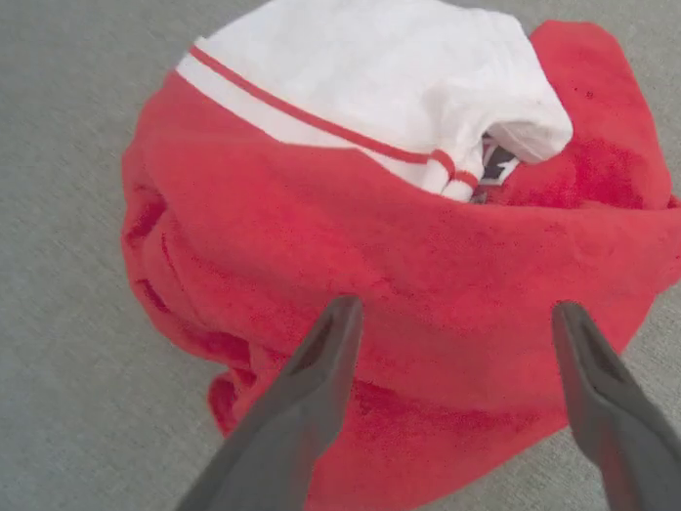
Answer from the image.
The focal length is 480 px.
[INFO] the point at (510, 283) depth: 4.5 inches
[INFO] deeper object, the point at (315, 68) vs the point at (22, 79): The point at (22, 79)
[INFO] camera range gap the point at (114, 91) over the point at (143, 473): 2.2 inches
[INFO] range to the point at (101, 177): 8.8 inches
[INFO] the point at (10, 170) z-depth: 9.1 inches
